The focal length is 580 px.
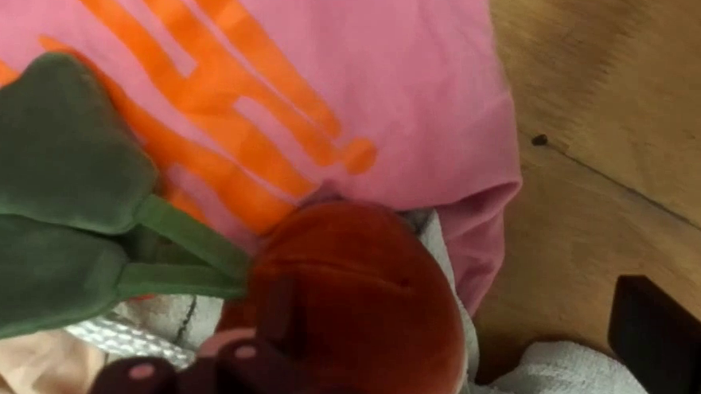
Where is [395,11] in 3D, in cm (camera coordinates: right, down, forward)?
(1.5, -6.2, 19.8)

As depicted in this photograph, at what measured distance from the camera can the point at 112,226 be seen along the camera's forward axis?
177mm

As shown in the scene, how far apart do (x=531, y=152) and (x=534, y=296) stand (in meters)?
0.06

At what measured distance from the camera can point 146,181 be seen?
18.5cm

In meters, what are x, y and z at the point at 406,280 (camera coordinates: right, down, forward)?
(0.016, 0.024, 0.165)

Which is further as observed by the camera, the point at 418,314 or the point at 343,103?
the point at 343,103

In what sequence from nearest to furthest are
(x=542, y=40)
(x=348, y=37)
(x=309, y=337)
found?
(x=309, y=337)
(x=348, y=37)
(x=542, y=40)

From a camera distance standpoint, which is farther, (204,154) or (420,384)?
(204,154)

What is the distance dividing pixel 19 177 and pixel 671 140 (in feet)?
0.79

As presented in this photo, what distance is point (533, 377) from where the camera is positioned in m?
0.23

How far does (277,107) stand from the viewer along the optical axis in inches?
7.92

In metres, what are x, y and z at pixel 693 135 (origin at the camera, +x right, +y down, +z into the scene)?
(0.138, -0.025, 0.236)

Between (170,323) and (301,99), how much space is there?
9.5 cm

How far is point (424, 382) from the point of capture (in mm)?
156

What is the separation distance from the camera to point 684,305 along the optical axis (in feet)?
0.81

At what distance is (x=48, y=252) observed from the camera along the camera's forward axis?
0.18 m

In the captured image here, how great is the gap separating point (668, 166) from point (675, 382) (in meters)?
0.13

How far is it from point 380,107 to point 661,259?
0.14m

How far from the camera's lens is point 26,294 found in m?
0.17

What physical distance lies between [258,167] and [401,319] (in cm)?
7.8

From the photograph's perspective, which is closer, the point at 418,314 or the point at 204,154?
the point at 418,314

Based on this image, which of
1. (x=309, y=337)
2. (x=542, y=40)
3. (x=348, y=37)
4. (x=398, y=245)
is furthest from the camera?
(x=542, y=40)

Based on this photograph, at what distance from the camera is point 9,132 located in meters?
0.19
